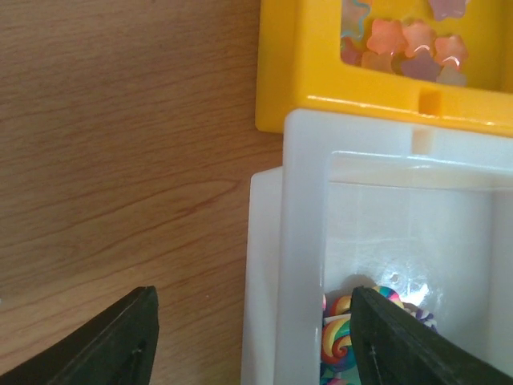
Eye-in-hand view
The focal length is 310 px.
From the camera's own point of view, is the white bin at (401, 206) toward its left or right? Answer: right
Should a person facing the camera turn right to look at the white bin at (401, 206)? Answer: no
